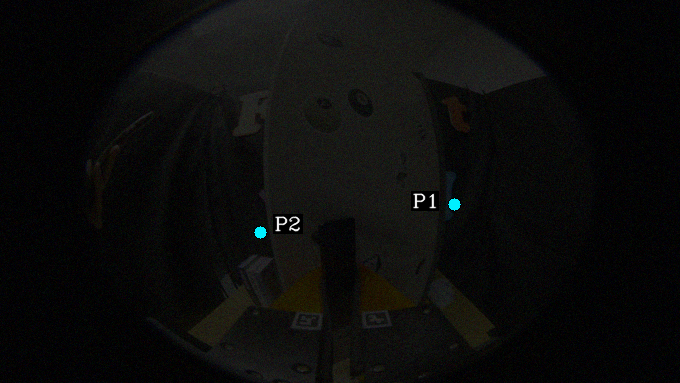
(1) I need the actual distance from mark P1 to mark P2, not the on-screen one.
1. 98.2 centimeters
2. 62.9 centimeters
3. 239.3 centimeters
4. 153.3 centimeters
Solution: 2.
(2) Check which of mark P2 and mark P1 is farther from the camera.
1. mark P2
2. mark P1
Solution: 2.
